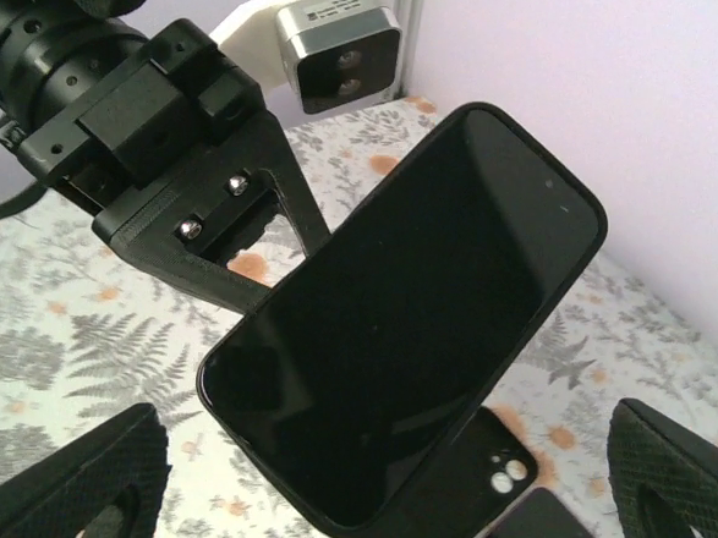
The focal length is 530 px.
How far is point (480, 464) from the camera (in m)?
0.425
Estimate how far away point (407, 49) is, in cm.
78.7
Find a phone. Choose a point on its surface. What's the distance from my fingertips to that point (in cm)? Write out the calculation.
Where the fingertips would meet: at (392, 436), depth ≈ 9.5 cm
Phone: at (347, 375), depth ≈ 16.4 cm
Forward = object depth - fingertip depth = 16.4 - 9.5 = 6.9 cm
Right of the fingertips ≈ -1.2 cm
Down from the fingertips ≈ 0.6 cm
Straight-line distance = √(forward² + right² + down²) = √(6.9² + (-1.2)² + 0.6²) = 7.0 cm
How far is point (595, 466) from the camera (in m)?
0.439
